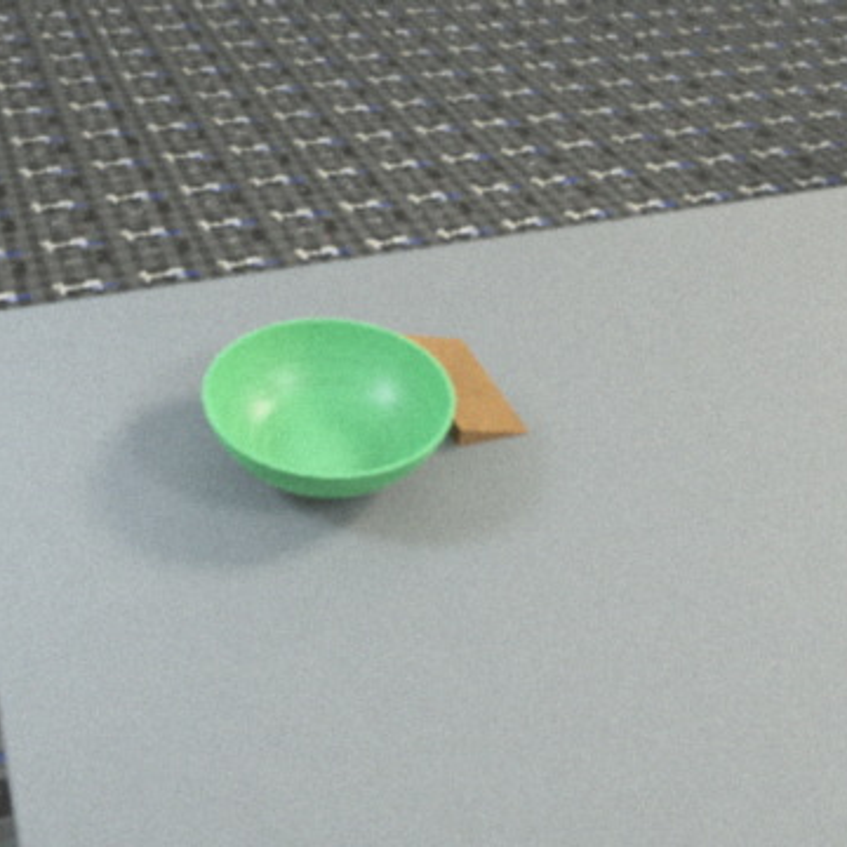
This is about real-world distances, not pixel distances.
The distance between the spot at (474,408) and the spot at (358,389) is 8.1 centimetres.
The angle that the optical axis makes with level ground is 40 deg.
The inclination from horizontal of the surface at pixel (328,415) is 5 deg.
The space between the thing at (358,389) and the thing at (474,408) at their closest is 2.1 centimetres.
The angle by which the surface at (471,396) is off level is 16 deg.
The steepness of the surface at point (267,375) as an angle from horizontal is 53 deg.
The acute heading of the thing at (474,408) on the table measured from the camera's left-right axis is 67 deg.
